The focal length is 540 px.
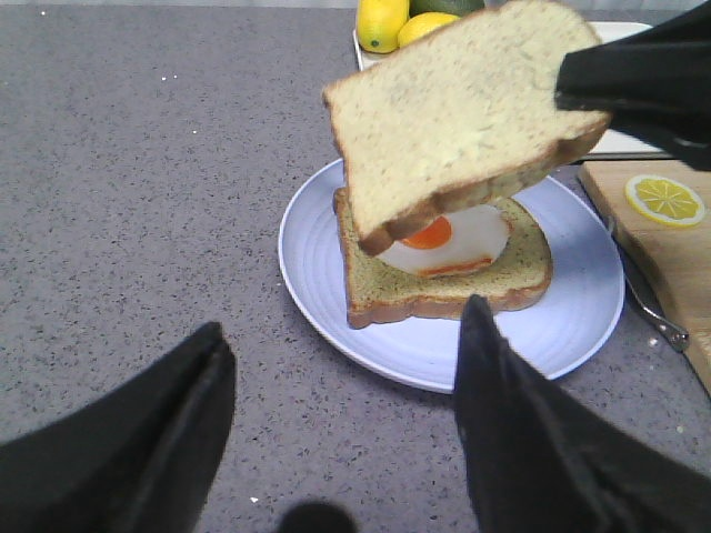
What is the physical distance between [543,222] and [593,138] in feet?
0.526

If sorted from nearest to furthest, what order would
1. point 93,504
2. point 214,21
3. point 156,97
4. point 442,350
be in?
point 93,504 < point 442,350 < point 156,97 < point 214,21

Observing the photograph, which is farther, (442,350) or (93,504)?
(442,350)

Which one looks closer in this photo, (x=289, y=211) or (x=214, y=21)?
(x=289, y=211)

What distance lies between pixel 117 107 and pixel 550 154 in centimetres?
42.3

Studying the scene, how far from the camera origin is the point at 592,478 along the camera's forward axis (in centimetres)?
7.0

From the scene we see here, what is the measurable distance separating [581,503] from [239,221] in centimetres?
36.8

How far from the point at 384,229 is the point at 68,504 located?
0.219m

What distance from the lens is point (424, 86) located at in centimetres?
29.2

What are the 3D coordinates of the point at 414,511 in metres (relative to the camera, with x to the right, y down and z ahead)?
(0.029, 0.133, 0.271)

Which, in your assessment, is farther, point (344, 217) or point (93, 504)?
point (344, 217)

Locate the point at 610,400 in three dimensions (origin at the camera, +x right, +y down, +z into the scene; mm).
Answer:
(148, 93, 321)

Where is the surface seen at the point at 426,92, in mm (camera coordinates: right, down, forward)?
(37, -79, 290)

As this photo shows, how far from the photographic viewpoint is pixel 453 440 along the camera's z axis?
0.299m

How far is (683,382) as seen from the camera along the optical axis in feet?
1.086

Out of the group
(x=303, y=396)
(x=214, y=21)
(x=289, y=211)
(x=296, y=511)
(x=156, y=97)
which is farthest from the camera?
(x=214, y=21)

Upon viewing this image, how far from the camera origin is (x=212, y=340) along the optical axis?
102mm

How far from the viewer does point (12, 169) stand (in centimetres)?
44.7

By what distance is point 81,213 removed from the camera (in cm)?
41.3

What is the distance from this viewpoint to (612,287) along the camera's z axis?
34.8 centimetres

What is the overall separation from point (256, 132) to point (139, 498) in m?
0.451

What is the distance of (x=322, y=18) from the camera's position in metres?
0.684

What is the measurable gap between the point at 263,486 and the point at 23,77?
1.611 feet
